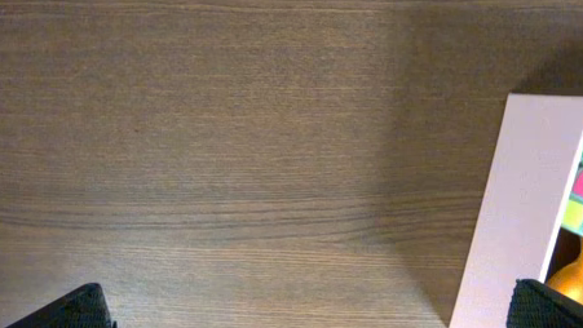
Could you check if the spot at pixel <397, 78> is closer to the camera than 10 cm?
no
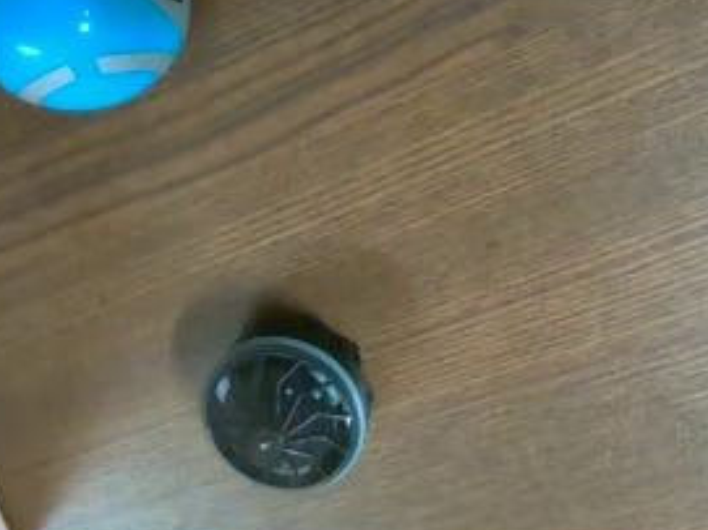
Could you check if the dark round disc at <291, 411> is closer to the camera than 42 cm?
yes
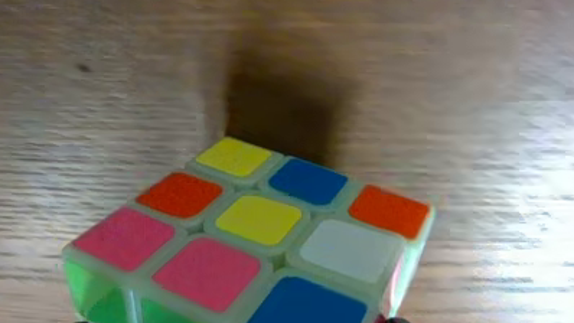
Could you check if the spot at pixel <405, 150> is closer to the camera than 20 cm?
yes
